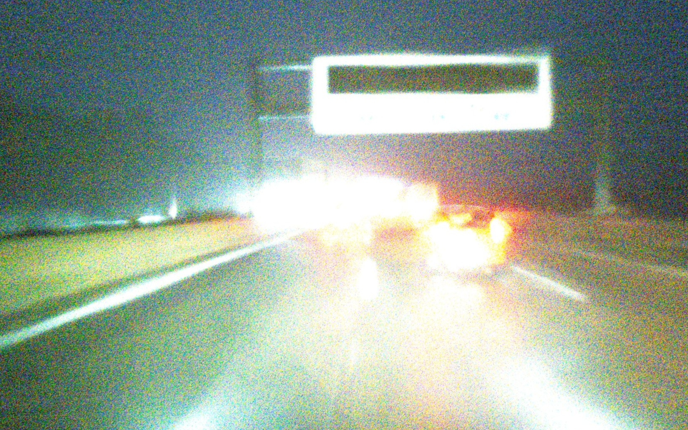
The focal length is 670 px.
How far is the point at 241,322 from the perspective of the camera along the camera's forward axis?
867 centimetres

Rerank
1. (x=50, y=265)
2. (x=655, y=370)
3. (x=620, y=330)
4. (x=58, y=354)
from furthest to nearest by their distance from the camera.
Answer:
(x=50, y=265) → (x=620, y=330) → (x=58, y=354) → (x=655, y=370)

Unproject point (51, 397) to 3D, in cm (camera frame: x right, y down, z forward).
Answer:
(-229, 136, 537)

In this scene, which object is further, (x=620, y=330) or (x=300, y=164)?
(x=300, y=164)

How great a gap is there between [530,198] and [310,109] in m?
12.9

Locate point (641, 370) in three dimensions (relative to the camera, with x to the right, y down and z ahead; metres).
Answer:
(2.83, 1.41, 6.30)

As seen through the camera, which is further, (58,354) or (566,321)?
(566,321)

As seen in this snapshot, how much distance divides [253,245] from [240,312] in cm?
1347

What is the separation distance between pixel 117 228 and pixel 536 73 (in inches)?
1070

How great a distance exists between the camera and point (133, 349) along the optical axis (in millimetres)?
7037

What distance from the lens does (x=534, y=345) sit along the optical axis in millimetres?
7413

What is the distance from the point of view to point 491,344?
7.25m

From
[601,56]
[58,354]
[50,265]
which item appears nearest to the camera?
[58,354]

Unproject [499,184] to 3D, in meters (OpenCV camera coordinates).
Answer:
(8.55, -1.59, 36.41)

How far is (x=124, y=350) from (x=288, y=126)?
30017 millimetres

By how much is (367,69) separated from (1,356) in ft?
102

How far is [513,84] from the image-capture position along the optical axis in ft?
118

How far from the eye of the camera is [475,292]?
12.2 meters

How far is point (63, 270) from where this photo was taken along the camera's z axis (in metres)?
11.4

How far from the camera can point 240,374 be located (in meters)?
6.12

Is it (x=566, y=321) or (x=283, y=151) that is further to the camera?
(x=283, y=151)

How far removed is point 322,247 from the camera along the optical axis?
3666cm

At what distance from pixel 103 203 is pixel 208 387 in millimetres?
9890
